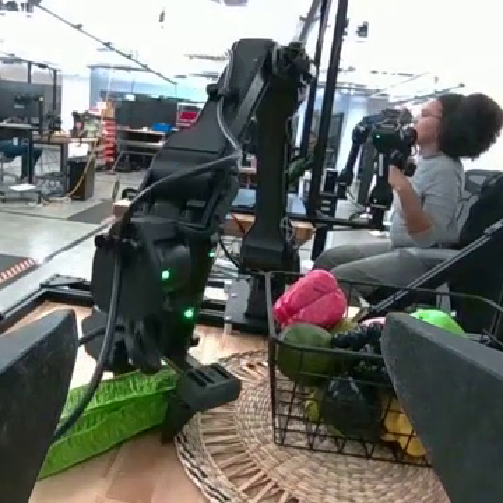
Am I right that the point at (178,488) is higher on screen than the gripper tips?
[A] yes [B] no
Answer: [B]
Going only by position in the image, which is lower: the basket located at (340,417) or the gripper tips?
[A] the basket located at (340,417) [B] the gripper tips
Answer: [A]
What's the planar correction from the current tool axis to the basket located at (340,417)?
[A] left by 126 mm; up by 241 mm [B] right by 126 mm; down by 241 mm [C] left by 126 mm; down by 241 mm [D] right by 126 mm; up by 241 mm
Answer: [B]
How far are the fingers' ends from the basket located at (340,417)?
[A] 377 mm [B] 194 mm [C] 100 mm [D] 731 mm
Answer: [A]
